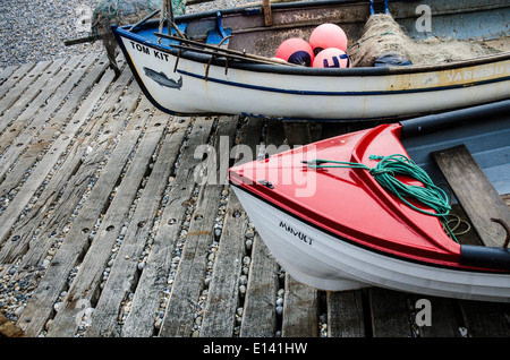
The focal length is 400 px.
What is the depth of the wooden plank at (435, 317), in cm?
263.5
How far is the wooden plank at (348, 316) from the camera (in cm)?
275.0
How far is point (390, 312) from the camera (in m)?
2.713
